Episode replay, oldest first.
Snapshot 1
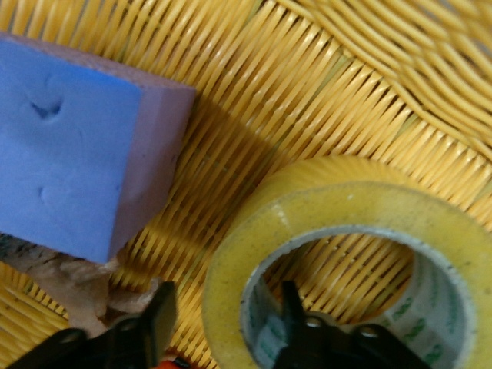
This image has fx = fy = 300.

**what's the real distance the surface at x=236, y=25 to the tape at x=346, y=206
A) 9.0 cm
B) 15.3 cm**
A)

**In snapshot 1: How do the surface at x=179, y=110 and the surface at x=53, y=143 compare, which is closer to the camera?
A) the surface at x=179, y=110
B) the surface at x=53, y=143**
B)

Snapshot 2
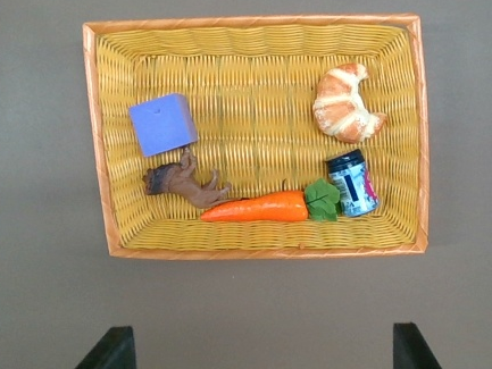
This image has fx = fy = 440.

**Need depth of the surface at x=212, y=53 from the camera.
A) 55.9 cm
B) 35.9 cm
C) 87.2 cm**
A)

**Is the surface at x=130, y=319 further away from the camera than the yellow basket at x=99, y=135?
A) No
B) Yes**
B)

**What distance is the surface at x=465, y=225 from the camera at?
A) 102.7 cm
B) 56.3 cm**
B)

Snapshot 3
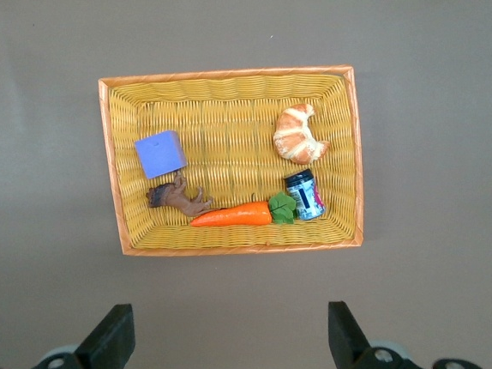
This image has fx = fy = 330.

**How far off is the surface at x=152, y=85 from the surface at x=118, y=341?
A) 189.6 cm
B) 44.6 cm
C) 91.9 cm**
B)

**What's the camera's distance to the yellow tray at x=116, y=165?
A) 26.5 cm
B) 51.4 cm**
B)

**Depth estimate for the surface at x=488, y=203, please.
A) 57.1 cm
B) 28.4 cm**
A)

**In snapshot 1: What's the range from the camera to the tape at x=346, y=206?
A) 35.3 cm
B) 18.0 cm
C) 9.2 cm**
C)

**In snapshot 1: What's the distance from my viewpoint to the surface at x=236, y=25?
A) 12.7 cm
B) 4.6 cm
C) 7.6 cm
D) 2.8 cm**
A)

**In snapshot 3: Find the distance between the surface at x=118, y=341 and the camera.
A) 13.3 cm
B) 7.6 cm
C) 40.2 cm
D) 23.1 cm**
A)

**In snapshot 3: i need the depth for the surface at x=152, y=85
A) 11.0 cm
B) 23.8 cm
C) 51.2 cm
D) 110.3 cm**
C)

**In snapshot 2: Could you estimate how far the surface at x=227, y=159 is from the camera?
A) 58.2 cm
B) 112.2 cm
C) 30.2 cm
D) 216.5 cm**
A)

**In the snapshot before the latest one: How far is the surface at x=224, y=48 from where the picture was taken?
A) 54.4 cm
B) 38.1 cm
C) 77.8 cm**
A)

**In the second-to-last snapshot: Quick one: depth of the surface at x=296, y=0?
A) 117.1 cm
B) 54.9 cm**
B)

